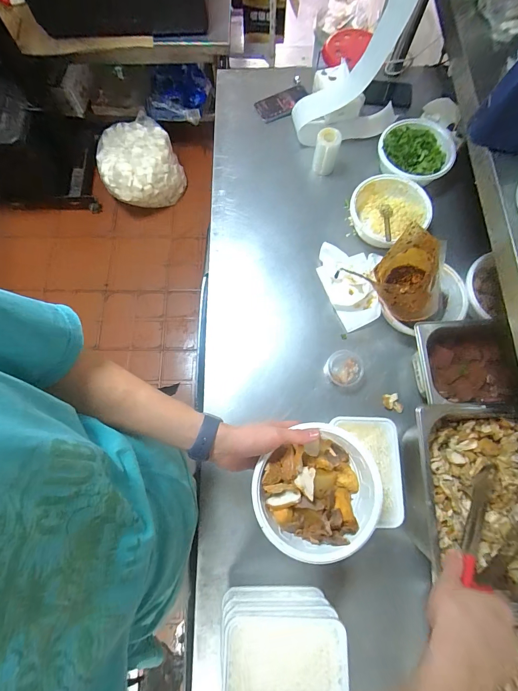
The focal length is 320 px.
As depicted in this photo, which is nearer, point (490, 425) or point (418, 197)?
point (490, 425)

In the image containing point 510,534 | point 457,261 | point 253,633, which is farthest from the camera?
point 457,261

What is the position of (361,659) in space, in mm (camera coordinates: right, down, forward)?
(147, 453, 461)

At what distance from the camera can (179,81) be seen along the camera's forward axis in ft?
5.09

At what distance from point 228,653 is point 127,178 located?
1754mm

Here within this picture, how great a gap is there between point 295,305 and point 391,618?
1.830ft

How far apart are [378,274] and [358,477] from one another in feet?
1.16

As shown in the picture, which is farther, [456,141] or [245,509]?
[456,141]

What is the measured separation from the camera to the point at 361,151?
79.6 centimetres

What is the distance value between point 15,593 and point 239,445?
0.25 metres

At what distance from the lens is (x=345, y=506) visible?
0.45 meters

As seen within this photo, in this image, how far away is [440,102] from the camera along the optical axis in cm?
72.8

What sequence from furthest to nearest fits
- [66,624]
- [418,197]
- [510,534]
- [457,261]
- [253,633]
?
[457,261] > [418,197] > [510,534] > [253,633] > [66,624]

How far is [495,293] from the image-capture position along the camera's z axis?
0.66 metres

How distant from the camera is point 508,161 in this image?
0.50 m

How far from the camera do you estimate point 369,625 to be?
19.30 inches

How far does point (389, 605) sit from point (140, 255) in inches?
64.67

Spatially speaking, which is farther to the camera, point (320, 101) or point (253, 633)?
point (320, 101)

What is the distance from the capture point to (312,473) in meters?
0.44

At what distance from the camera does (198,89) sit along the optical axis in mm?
1607

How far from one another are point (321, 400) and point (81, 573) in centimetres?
47.3

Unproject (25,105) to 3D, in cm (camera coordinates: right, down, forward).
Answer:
(-100.8, -103.7, 138.2)

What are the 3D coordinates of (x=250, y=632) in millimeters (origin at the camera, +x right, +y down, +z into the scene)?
(-12, 397, 442)
